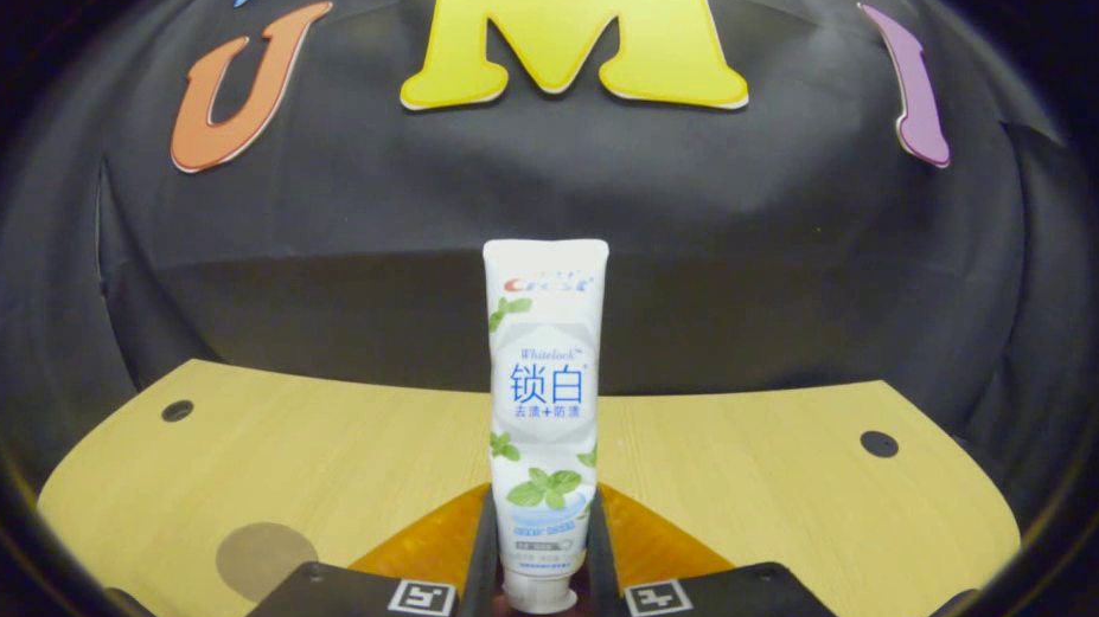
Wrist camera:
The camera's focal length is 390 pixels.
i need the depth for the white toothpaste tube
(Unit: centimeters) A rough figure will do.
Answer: About 11 centimetres.
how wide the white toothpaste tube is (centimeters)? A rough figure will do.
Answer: About 3 centimetres.
